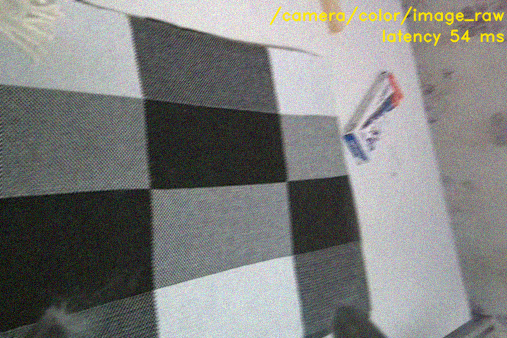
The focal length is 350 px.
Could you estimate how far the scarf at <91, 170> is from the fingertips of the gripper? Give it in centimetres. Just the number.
19
